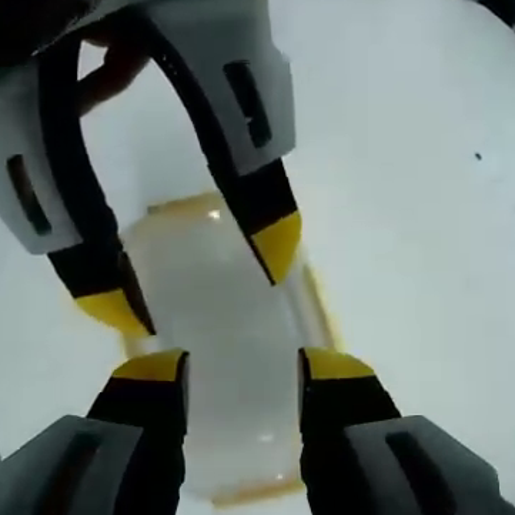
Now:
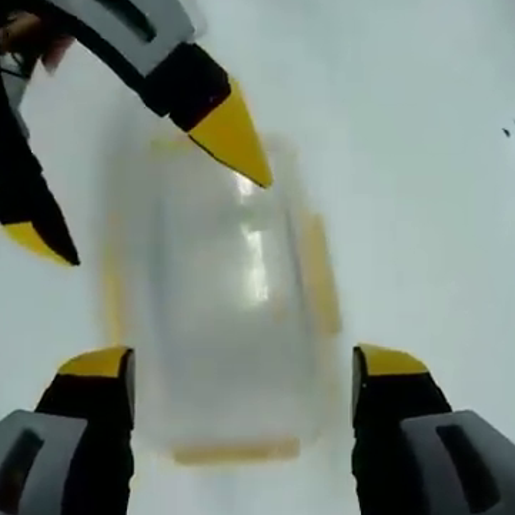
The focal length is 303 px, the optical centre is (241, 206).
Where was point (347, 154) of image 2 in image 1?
[333, 200]
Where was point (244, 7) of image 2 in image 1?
hidden
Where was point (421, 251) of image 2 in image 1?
[409, 285]
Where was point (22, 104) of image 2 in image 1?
hidden
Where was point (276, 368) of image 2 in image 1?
[284, 408]
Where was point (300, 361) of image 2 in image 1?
hidden
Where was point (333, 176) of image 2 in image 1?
[321, 222]
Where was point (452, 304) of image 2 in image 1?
[442, 329]
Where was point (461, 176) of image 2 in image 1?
[440, 208]
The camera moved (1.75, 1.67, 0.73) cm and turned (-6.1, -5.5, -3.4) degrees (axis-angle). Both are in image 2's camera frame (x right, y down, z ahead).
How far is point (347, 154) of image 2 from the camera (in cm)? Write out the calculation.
Same point in image 1: (333, 200)
Lens distortion: too large to triangulate
Estimated depth ≈ 24.1 cm
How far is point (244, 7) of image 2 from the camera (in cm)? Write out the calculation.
Same point in image 1: hidden, so can't triangulate
Estimated depth ≈ 33.1 cm
